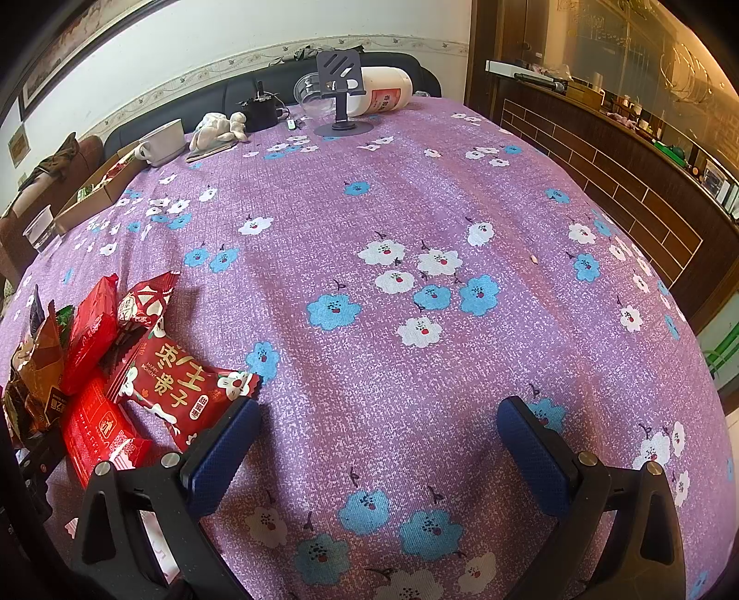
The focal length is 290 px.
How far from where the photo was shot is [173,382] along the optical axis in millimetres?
99

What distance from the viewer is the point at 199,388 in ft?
0.338

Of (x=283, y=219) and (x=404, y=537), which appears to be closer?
(x=404, y=537)

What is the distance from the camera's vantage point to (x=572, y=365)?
0.362 feet

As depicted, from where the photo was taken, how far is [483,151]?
25.2 cm

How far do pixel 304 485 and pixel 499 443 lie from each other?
7.8 cm

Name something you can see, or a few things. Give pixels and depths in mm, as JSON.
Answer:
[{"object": "white bottle", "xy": [384, 95], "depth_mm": 329}, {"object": "red flowered packet", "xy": [180, 388], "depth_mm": 99}, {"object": "phone stand", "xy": [342, 97], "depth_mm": 297}]

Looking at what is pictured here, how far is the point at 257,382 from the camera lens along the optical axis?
0.117 metres

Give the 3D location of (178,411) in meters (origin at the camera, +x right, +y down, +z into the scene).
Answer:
(-0.083, 0.039, 0.093)

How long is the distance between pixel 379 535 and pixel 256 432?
0.203 ft

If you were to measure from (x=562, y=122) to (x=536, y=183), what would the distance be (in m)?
0.775

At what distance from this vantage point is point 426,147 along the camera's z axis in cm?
26.4

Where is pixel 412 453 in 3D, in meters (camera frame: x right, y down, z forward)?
(0.014, 0.052, 0.100)

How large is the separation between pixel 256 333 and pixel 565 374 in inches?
5.93

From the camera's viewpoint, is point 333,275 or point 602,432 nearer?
point 602,432

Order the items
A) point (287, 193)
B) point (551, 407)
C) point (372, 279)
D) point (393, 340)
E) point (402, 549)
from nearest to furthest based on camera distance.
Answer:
1. point (402, 549)
2. point (551, 407)
3. point (393, 340)
4. point (372, 279)
5. point (287, 193)

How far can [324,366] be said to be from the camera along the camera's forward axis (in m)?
0.124

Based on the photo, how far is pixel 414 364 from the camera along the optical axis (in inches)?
4.88
